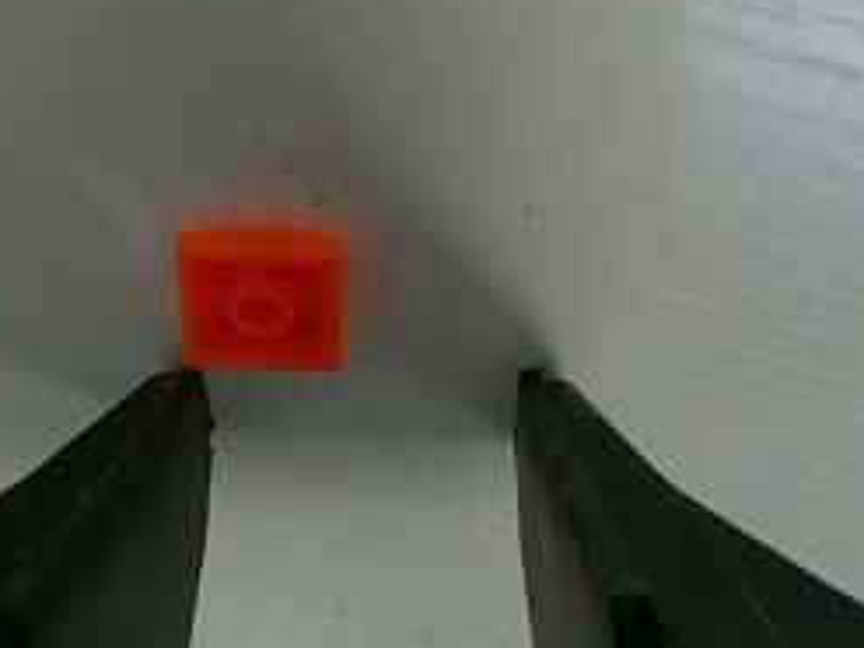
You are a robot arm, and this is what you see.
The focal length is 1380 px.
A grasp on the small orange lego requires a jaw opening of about 1.6 cm.
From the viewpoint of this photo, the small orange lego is 13.4 cm away.
